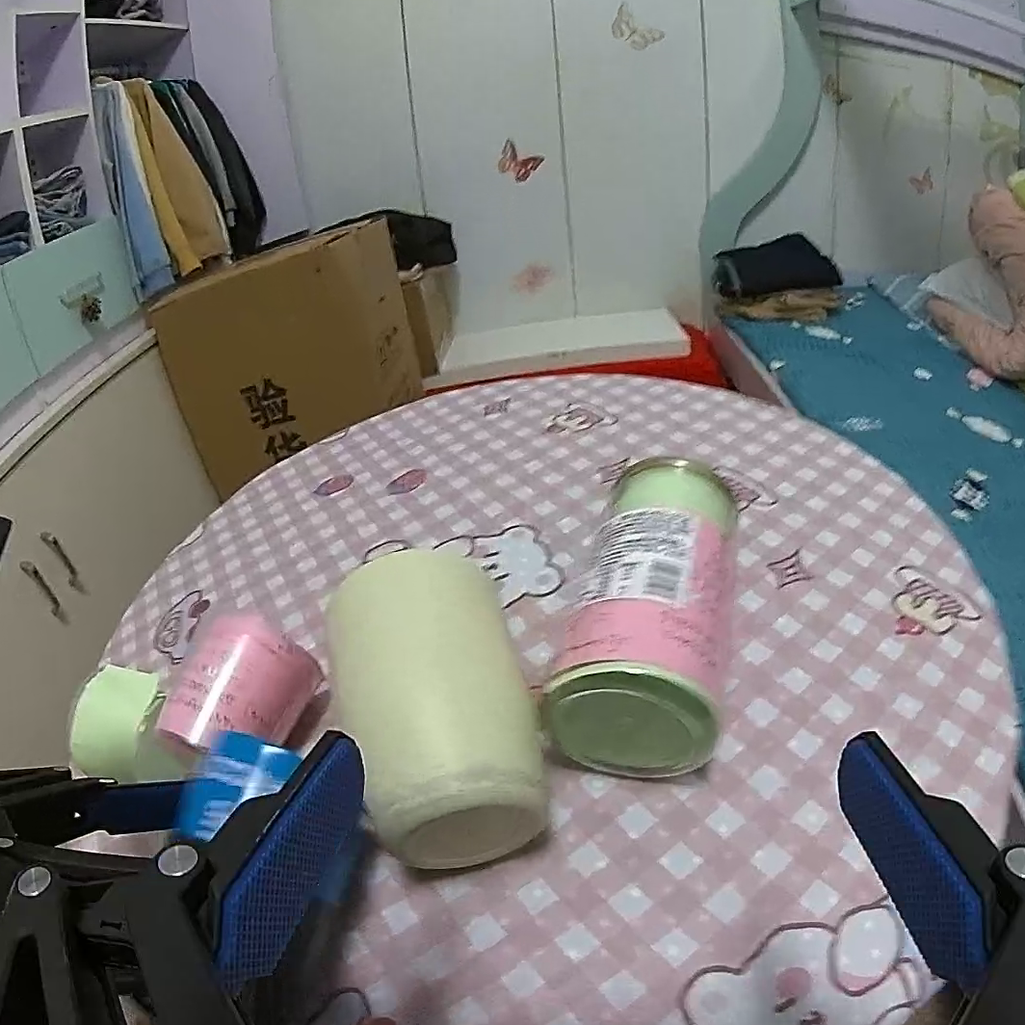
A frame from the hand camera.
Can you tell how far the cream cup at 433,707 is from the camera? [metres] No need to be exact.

Approximately 0.18 m.

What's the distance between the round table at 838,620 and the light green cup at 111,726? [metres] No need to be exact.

That's roughly 0.36 m.

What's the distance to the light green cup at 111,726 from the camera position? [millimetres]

Looks like 199 mm.

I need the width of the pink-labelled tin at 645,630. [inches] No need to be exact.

Maybe 2 in.

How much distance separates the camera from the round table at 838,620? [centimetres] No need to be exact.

It's about 28 cm away.

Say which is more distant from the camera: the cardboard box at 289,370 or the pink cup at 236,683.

The cardboard box is the farther one.

